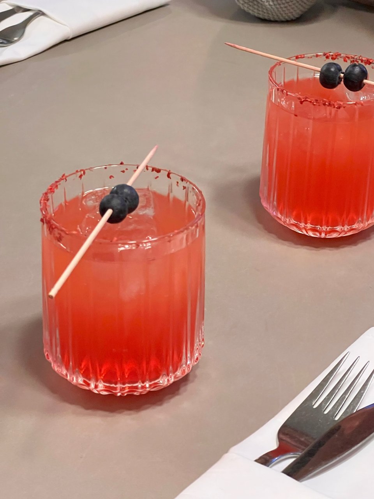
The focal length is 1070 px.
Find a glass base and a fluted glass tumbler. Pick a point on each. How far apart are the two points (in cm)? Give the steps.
Glass base: pixel (125, 388), depth ≈ 55.8 cm
Fluted glass tumbler: pixel (124, 280), depth ≈ 53.2 cm
Offset across the image ≈ 5.7 cm
Depth offset = 55.8 - 53.2 = 2.6 cm
Distance = √(offset across the image² + depth offset²) = √(5.7² + 2.6²) = 6.3 cm
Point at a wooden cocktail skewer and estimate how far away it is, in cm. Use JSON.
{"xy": [94, 232], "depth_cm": 50.2}
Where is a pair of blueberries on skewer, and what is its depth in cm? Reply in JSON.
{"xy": [348, 77], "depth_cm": 66.5}
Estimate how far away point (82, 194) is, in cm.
58.5
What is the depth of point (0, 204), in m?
0.762
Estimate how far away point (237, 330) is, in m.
0.630
